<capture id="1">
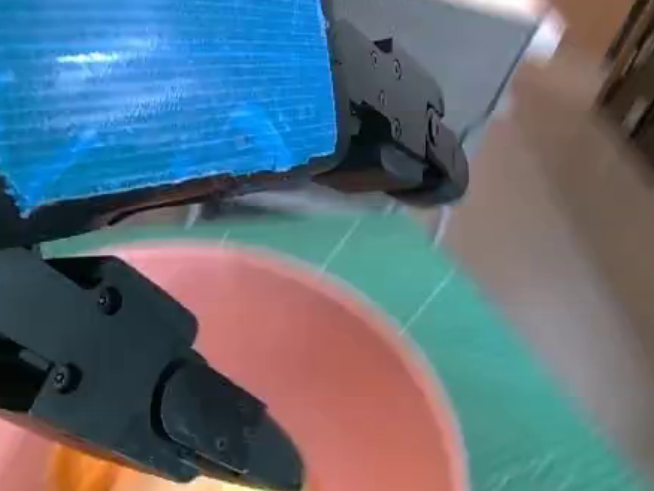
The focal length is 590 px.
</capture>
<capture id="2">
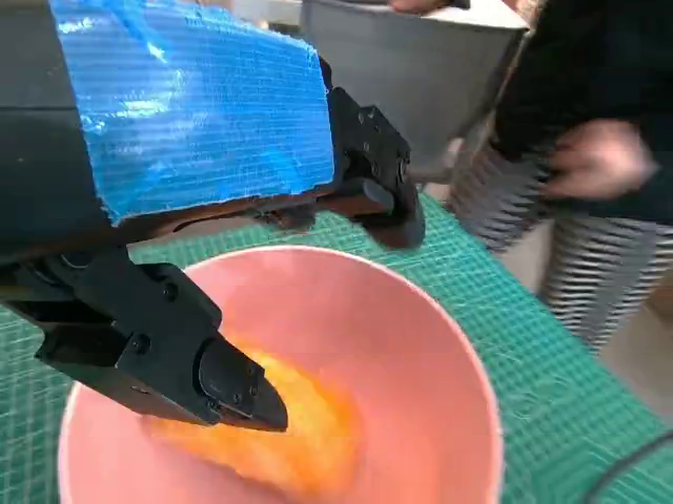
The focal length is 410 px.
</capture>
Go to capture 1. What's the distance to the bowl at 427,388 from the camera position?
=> roughly 0.245 metres
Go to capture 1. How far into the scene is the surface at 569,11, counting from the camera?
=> roughly 2.812 metres
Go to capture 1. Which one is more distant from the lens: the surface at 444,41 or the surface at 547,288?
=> the surface at 547,288
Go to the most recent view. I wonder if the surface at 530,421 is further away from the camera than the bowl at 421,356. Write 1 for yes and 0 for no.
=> 1
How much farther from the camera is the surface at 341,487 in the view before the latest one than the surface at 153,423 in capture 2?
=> 0.059 metres
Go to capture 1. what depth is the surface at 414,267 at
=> roughly 0.469 metres
